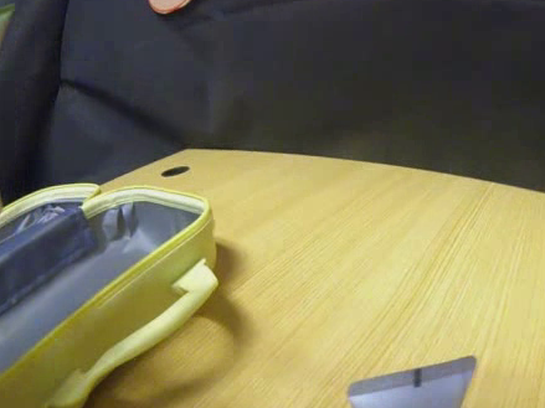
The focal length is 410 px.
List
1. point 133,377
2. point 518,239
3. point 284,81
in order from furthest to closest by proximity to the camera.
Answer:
point 284,81
point 518,239
point 133,377

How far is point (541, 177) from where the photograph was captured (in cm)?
43.4

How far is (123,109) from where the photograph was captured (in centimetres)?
90.9

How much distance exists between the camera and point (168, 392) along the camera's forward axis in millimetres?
243

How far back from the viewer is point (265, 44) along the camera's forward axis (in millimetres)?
614

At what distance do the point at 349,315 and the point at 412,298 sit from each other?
0.179ft

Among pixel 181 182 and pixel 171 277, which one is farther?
pixel 181 182

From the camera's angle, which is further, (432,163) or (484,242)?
(432,163)

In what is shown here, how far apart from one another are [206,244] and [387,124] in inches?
13.93

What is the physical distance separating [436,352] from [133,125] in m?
0.877

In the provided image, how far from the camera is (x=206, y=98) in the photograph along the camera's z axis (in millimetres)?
756

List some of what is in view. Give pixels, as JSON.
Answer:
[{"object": "suitcase", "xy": [65, 301]}]

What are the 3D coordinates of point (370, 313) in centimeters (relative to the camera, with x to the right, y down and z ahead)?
(7.3, 9.3, 28.3)

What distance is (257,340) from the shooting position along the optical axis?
0.909ft

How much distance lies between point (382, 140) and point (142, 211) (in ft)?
1.143

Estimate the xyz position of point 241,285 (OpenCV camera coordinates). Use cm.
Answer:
(-2.9, 8.0, 34.9)

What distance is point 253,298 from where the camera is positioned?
328 mm

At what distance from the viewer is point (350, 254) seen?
368 mm
